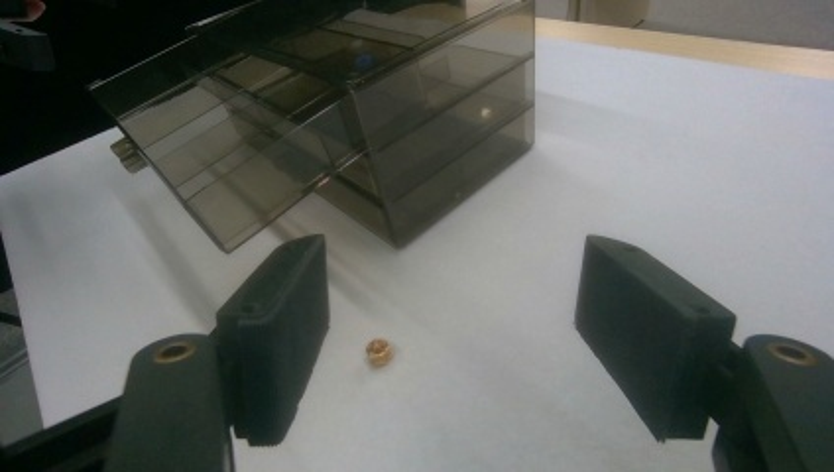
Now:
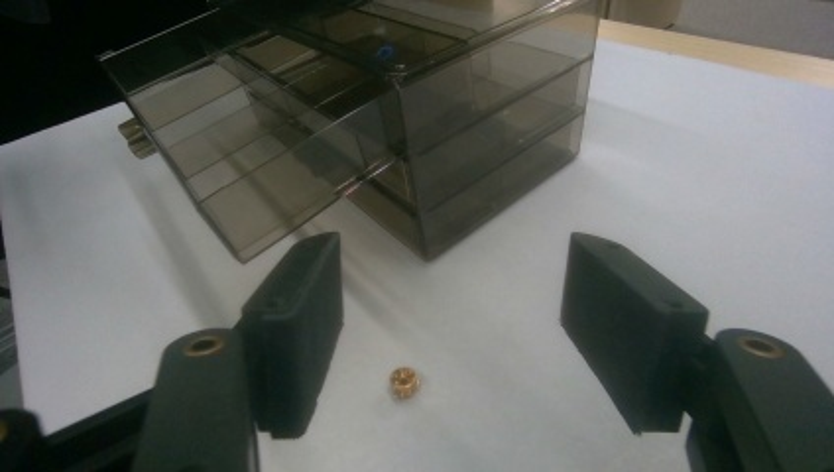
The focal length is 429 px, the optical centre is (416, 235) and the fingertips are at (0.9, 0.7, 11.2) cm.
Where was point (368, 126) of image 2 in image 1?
[331, 129]
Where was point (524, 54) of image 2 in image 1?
[469, 55]
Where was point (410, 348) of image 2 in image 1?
[384, 324]
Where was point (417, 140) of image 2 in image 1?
[377, 138]
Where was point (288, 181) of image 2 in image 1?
[262, 182]
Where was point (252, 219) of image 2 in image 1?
[232, 215]
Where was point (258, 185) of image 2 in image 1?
[234, 186]
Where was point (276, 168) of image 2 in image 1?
[248, 169]
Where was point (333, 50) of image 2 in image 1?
[300, 65]
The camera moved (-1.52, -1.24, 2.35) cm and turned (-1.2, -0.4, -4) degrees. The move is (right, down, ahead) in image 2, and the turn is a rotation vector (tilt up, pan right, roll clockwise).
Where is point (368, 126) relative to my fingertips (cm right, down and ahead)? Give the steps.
In image 1: (331, 129)
Lens distortion: small
With the camera's turn undone = (331, 129) rotated by (1.2, 0.4, 4) degrees = (342, 114)
Shift in x = 342 − 368 = -26 px
Pixels from centre = 342 − 416 = -74 px
Depth = (focal length × move right − pixels from centre × move ahead) / shift = (429 × (-1.52) − (-74) × 2.35) / (-26) = (-652.08 − (-173.9)) / (-26) = -478.18 / (-26) = 18.4 cm
Right of the camera = (x − centre x) × depth / focal length = (368 − 416) × 18.4 / 429 = -2.1 cm
Down from the camera = (y − centre y) × depth / focal length = (126 − 235) × 18.4 / 429 = -4.7 cm
Offset = (right, down, depth) − fingertips = (-2.1, -4.7, 18.4) − (0.9, 0.7, 11.2) = (-3.0, -5.4, 7.2) cm
Would the fingertips close on that exact spot? no
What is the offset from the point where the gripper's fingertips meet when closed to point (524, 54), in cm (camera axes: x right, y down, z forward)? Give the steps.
In image 1: (469, 55)
Lens distortion: small
With the camera's turn undone = (469, 55) rotated by (1.2, 0.4, 4) degrees = (485, 48)
Shift in x = 485 − 524 = -39 px
Pixels from centre = 485 − 416 = 69 px
Depth = (focal length × move right − pixels from centre × move ahead) / shift = (429 × (-1.52) − 69 × 2.35) / (-39) = (-652.08 − 162.15) / (-39) = -814.23 / (-39) = 20.9 cm
Right of the camera = (x − centre x) × depth / focal length = (524 − 416) × 20.9 / 429 = 5.3 cm
Down from the camera = (y − centre y) × depth / focal length = (54 − 235) × 20.9 / 429 = -8.8 cm
Offset = (right, down, depth) − fingertips = (5.3, -8.8, 20.9) − (0.9, 0.7, 11.2) = (4.4, -9.5, 9.7) cm
Would the fingertips close on that exact spot? no
